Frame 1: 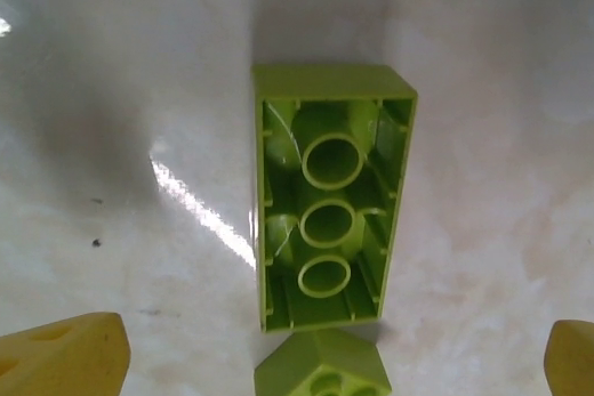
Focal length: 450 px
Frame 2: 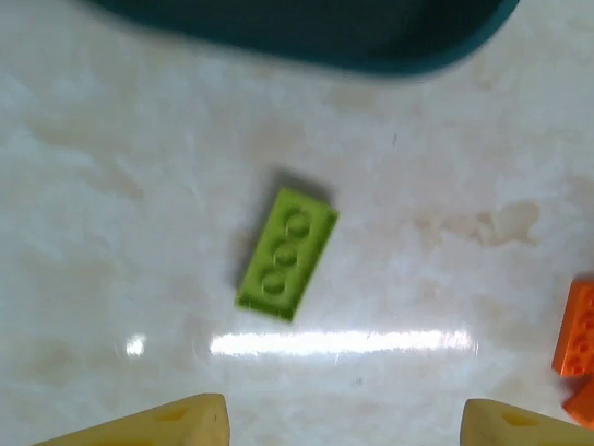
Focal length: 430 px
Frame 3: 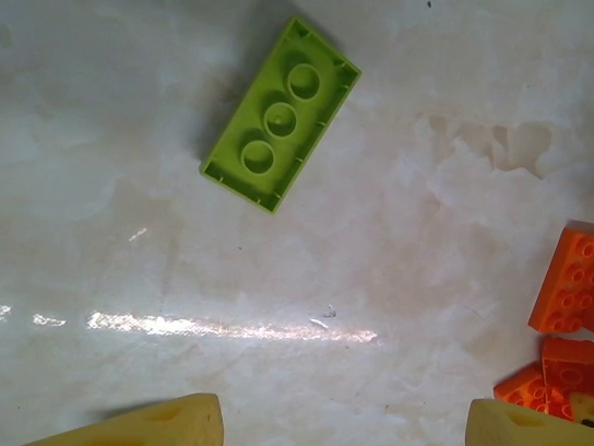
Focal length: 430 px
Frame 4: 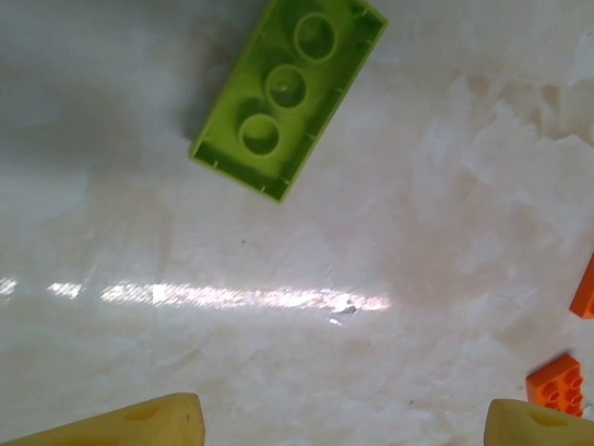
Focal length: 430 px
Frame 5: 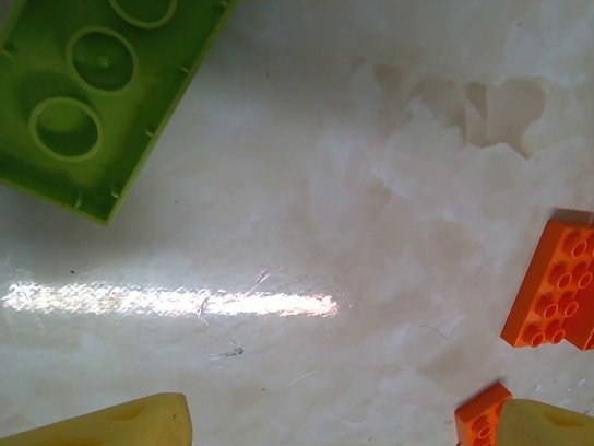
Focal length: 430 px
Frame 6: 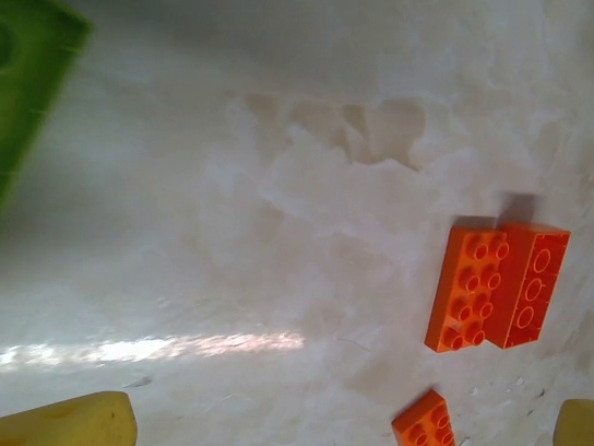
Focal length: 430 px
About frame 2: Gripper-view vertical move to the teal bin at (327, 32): Up.
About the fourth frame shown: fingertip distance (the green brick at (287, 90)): 4 in.
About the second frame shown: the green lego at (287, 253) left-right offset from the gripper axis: 1 in left.
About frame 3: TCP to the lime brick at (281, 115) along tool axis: 4 in.
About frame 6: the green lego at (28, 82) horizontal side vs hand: Left.
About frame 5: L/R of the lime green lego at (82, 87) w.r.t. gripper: Left.
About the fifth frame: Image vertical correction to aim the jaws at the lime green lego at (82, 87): Up.
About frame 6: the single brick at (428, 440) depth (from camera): 9 in.
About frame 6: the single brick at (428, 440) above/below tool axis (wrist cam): 5 in down.
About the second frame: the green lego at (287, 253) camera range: 8 in.
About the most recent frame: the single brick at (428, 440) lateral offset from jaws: 2 in right.
